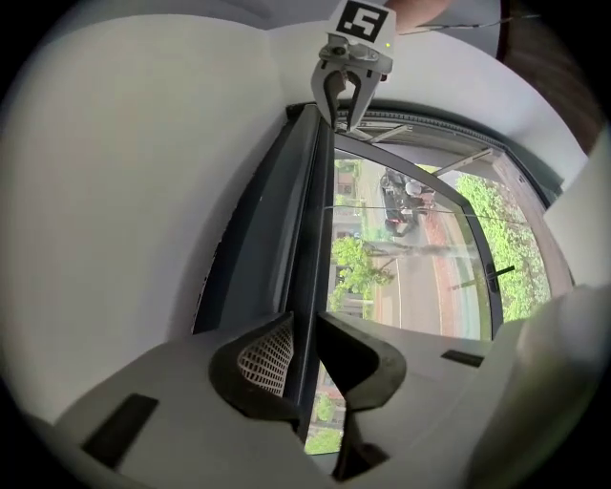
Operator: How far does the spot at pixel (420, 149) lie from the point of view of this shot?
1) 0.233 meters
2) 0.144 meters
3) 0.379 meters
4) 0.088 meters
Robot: 3
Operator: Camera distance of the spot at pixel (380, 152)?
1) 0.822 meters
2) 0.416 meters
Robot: 2
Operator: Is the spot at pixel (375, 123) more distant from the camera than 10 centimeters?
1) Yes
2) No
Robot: 1
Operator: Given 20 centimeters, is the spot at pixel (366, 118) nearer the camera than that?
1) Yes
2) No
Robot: 2
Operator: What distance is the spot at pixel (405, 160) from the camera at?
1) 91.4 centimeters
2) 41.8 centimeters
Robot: 2
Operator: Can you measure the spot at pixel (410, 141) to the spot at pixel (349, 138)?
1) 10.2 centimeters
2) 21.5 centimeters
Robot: 2
